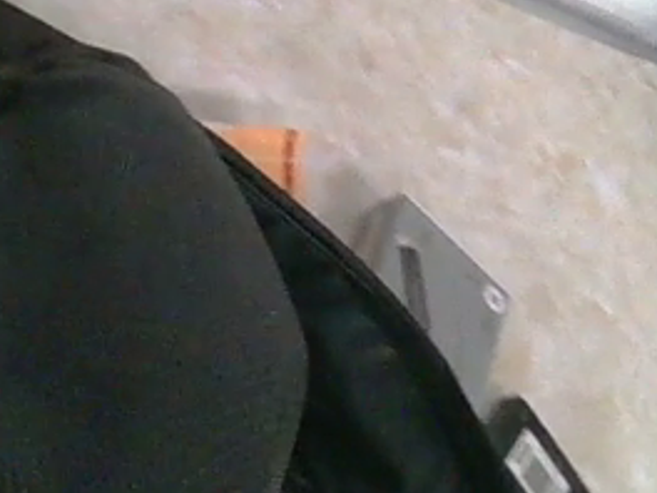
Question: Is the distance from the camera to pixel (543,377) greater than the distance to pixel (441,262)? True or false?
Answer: True.

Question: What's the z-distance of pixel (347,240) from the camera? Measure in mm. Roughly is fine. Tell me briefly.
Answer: In camera coordinates, pixel (347,240) has a depth of 503mm.

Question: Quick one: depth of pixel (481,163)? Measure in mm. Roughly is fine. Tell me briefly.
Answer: Pixel (481,163) appears at a camera distance of 607mm.

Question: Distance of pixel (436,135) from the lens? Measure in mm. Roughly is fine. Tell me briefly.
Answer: The estimated depth of pixel (436,135) from the camera is 585mm.

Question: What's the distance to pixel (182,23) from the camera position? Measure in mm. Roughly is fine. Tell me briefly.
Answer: The camera sees pixel (182,23) at a depth of 474mm.

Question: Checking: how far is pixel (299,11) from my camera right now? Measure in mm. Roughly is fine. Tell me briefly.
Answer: Pixel (299,11) sits 537mm from the camera.

